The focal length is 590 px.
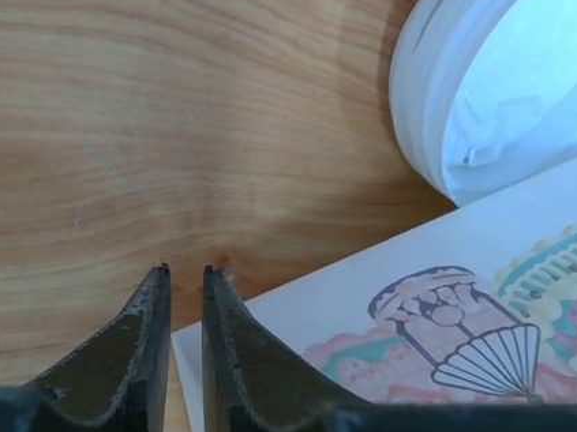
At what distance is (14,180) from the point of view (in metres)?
0.151

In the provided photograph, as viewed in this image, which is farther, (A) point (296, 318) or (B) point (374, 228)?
(B) point (374, 228)

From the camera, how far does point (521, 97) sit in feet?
0.696

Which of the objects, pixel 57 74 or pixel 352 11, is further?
pixel 352 11

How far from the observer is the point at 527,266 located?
7.68 inches

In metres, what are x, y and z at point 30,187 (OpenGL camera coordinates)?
(-0.071, 0.008, -0.154)

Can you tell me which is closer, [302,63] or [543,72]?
[302,63]

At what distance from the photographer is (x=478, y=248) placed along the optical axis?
202 mm

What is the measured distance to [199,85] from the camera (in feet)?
0.565

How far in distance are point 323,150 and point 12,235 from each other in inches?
4.13

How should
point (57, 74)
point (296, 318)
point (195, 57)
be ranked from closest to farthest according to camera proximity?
point (57, 74) → point (195, 57) → point (296, 318)

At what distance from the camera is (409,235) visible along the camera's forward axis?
0.209 meters

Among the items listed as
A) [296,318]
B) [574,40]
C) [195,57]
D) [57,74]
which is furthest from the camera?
[574,40]

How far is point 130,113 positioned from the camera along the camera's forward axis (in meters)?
0.163

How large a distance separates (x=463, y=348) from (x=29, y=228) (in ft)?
0.418

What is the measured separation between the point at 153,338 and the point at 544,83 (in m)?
0.173

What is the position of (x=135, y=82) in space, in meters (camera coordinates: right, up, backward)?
(-0.043, 0.038, -0.161)

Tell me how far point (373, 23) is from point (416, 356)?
106 millimetres

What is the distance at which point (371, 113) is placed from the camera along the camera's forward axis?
0.693 ft

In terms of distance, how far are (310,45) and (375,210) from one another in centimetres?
6.9

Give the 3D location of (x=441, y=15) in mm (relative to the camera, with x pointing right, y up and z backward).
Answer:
(44, 60, -184)

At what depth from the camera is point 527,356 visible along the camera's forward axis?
0.174 meters

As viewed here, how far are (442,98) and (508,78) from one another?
0.108ft
